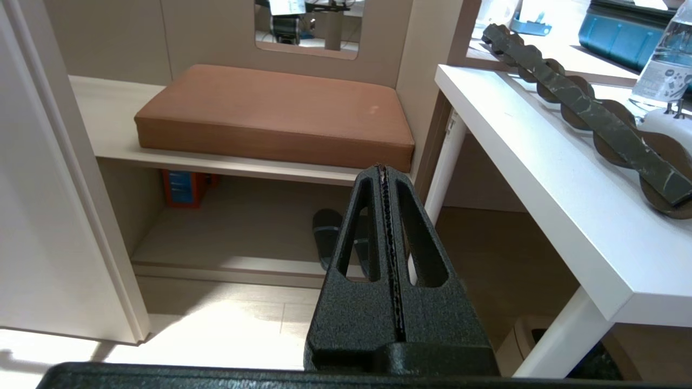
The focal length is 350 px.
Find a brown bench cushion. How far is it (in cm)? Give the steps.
Location: (231, 111)
Endpoints: (147, 103), (409, 129)
Size in the image = √((409 − 147)² + (129 − 103)²) = 263 px
Actual size ≈ 64.9 cm
Distance = focal length × actual size ÷ size in the image = 350 × 64.9 ÷ 263 = 86.4 cm
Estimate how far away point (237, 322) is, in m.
0.94
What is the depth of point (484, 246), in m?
1.29
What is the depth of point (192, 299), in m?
0.98
